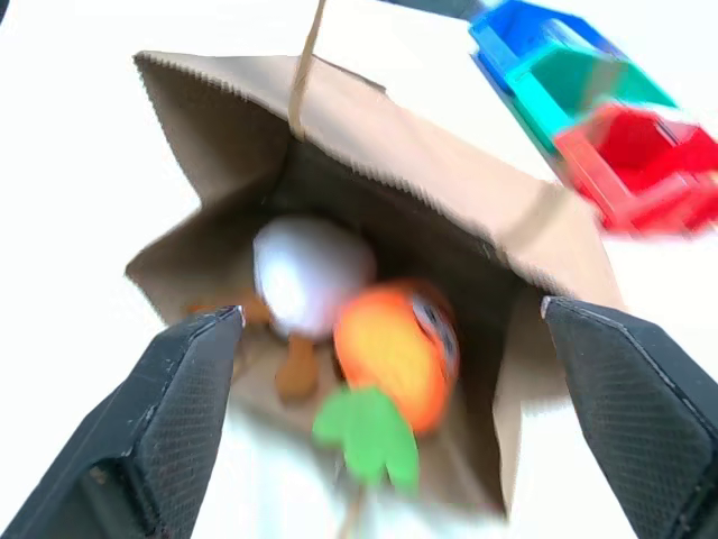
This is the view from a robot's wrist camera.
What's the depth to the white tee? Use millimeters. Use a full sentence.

I don't see any white tee in this image.

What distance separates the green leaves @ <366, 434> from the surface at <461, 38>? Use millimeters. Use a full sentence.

Going straight from the green leaves @ <366, 434> to the surface at <461, 38> covers 596 millimeters.

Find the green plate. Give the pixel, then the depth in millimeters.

I can't answer that: there isn't a green plate in the photo.

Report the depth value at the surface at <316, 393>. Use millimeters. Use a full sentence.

In camera coordinates, the surface at <316, 393> has a depth of 202 millimeters.

